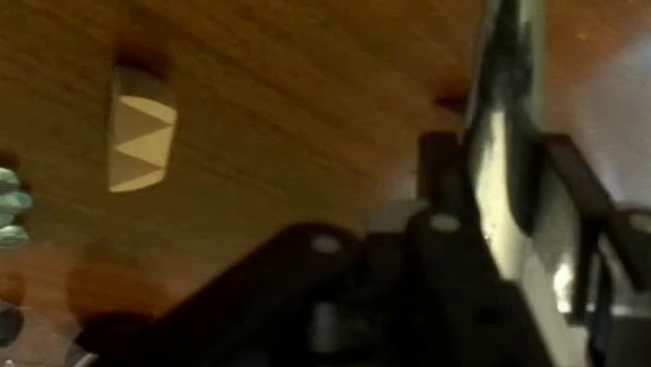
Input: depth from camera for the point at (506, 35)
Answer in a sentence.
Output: Seen from the camera, the point at (506, 35) lies at a depth of 15.5 centimeters.
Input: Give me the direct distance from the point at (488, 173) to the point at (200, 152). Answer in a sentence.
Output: From the point at (488, 173) to the point at (200, 152) it is 25.8 centimeters.
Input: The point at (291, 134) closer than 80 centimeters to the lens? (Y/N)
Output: Y
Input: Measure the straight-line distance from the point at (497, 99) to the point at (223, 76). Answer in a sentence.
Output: Measured point to point, the point at (497, 99) and the point at (223, 76) are 21.0 centimeters apart.
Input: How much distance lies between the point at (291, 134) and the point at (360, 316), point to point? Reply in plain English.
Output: Straight-line distance, the point at (291, 134) to the point at (360, 316): 28.5 centimeters.
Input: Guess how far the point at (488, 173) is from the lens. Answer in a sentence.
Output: The range from the camera to the point at (488, 173) is 16.2 centimeters.
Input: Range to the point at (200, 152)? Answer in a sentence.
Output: In this image, the depth of the point at (200, 152) is roughly 40.3 centimeters.
